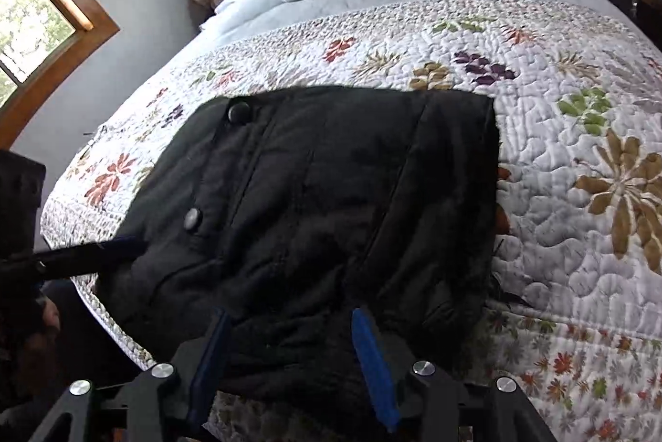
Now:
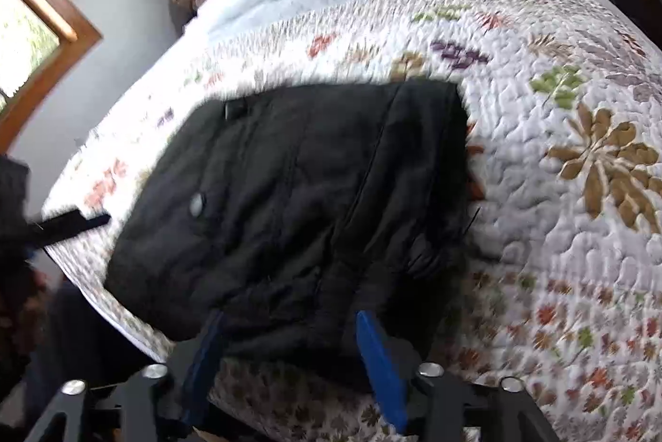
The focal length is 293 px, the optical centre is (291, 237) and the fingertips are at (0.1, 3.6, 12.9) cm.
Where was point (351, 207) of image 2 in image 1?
[366, 243]
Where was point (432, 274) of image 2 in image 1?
[450, 327]
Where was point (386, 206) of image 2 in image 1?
[406, 245]
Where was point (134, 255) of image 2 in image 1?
[128, 266]
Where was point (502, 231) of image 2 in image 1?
[524, 269]
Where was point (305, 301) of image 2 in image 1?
[311, 342]
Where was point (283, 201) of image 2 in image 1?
[291, 228]
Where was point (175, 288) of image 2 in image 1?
[169, 310]
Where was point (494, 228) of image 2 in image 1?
[516, 265]
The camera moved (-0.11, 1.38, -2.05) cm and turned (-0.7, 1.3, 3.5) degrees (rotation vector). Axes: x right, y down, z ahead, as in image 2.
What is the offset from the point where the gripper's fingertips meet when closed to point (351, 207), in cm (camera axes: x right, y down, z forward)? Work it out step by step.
In image 1: (366, 243)
Lens distortion: small
With the camera's turn undone = (366, 243) rotated by (0.7, -1.3, -3.5) degrees = (359, 235)
Shift in y = 235 − 207 = 28 px
Pixels from centre = 235 − 237 = -2 px
Depth = (focal length × move down − pixels from centre × move ahead) / shift = (293 × 1.38 − (-2) × (-2.05)) / 28 = (404.34 − 4.1) / 28 = 400.24 / 28 = 14.3 cm
Right of the camera = (x − centre x) × depth / focal length = (351 − 291) × 14.3 / 293 = 2.9 cm
Down from the camera = (y − centre y) × depth / focal length = (207 − 237) × 14.3 / 293 = -1.5 cm
From the fingertips = (right, down, depth) − fingertips = (2.9, -1.5, 14.3) − (0.1, 3.6, 12.9) = (2.8, -5.1, 1.4) cm
Between the fingers? no
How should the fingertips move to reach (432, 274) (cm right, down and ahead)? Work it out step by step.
In image 1: (450, 327)
Lens distortion: too large to triangulate
Depth ≈ 13.6 cm
Right of the camera ≈ 7.2 cm
Down from the camera ≈ 1.9 cm
From the fingertips = (right, down, depth) − fingertips = (7.2, 1.9, 13.6) − (0.1, 3.6, 12.9) = (7.1, -1.7, 0.7) cm
Between the fingers? no
